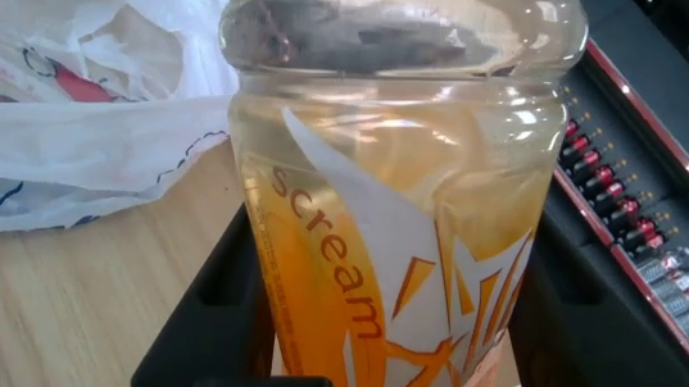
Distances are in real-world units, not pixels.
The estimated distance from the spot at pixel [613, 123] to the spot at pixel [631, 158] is 0.6 feet.
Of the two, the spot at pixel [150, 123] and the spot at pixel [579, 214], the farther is the spot at pixel [579, 214].
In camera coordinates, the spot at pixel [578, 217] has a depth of 6.1 feet.
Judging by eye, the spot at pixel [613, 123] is 5.9 feet from the camera.
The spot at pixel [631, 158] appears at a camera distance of 5.8 feet.
